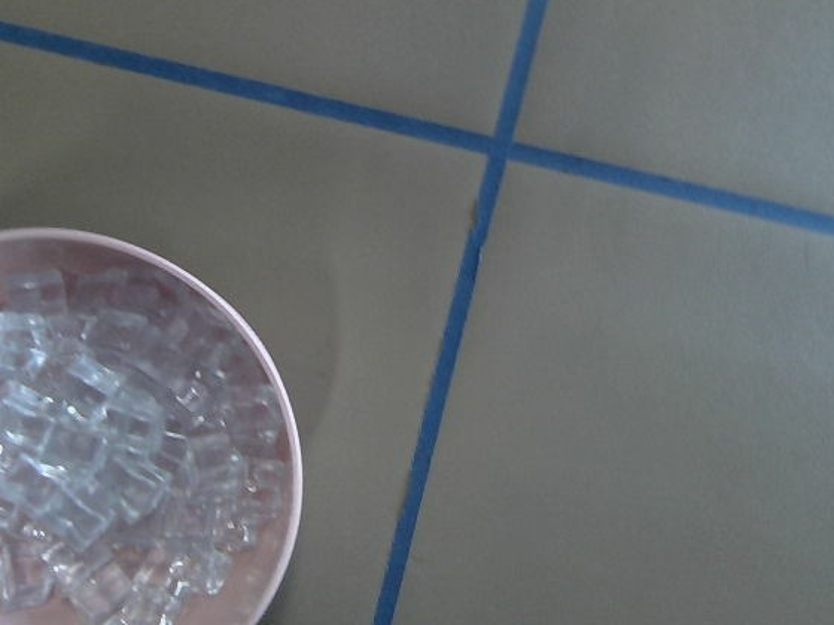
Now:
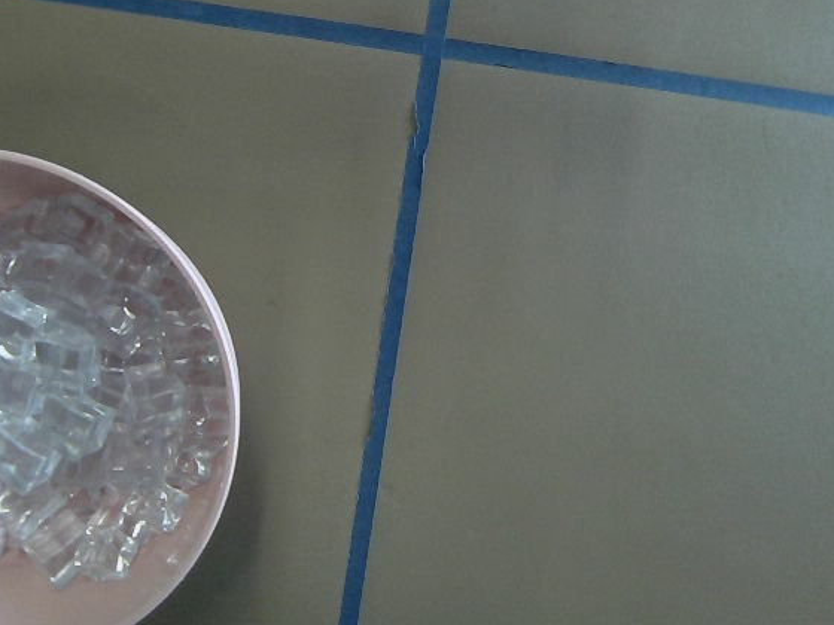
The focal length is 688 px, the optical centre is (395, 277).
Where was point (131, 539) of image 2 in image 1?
[174, 598]
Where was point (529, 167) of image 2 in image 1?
[580, 268]
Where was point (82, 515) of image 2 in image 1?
[127, 569]
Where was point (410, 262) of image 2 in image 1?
[458, 348]
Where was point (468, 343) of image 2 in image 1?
[507, 430]
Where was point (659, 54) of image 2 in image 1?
[712, 173]
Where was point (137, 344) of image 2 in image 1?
[202, 417]
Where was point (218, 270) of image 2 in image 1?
[274, 339]
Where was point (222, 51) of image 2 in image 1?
[299, 134]
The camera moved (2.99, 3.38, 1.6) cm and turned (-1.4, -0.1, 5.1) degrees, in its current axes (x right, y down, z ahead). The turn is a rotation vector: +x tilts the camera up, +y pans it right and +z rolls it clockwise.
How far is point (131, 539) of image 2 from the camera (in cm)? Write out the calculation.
Match in image 1: (174, 598)
Lens distortion: small
Without the rotation = (174, 598) rotated by (1.4, 0.1, -5.1) degrees = (206, 596)
Shift in x = 206 − 131 = 75 px
Pixels from centre = 206 − 395 = -189 px
Depth = (focal length × move right − pixels from centre × move ahead) ÷ shift = (688 × 2.99 − (-189) × 1.6) ÷ 75 = (2057.12 − (-302.4)) ÷ 75 = 2359.52 ÷ 75 = 31.5 cm
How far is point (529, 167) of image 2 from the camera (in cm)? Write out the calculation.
Match in image 1: (580, 268)
Lens distortion: small
Without the rotation = (580, 268) rotated by (1.4, 0.1, -5.1) degrees = (579, 235)
Shift in y = 235 − 167 = 68 px
Pixels from centre = 235 − 277 = -42 px
Depth = (focal length × move down − pixels from centre × move ahead) ÷ shift = (688 × 3.38 − (-42) × 1.6) ÷ 68 = (2325.44 − (-67.2)) ÷ 68 = 2392.64 ÷ 68 = 35.2 cm
